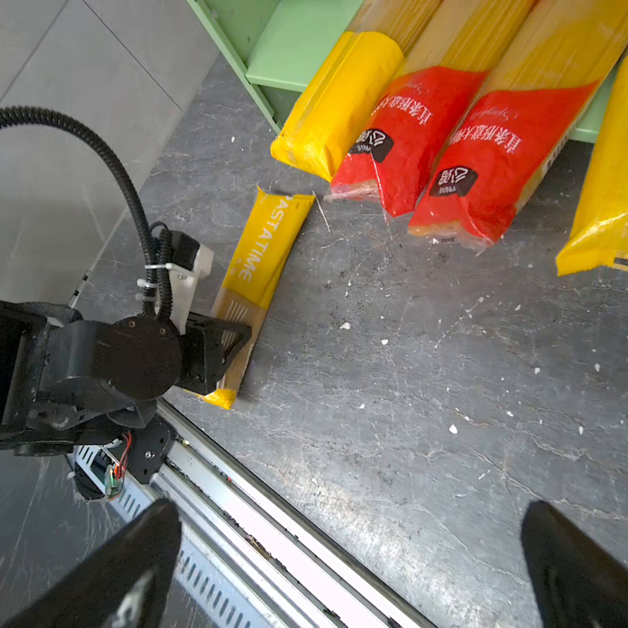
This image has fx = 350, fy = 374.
Pointing the fingers straight at the plain yellow bag at pixel (334,108) calls for a shift of 22mm to the left and 101mm up.
Depth-wise, along the approach, the plain yellow bag at pixel (334,108) lies in front of the fingers by 291mm.
